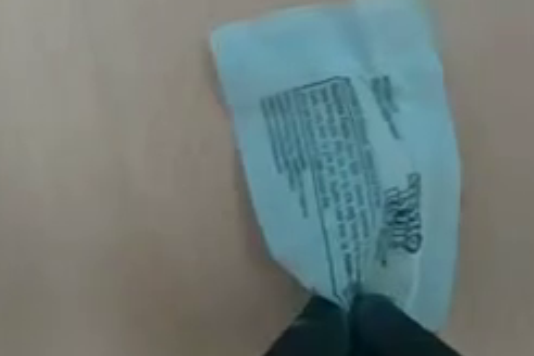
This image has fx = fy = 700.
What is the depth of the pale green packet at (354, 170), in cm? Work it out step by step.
Real span ≈ 3.4 cm
Opposite edges: (251, 194), (457, 148)
Span in the image = √((457 − 251)² + (194 − 148)²) = 211 px
Distance from the camera = focal length × real span ÷ span in the image = 700 × 3.4 ÷ 211 = 11.3 cm
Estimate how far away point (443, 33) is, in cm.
11.2
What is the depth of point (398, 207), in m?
0.113
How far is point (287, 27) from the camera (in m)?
0.109
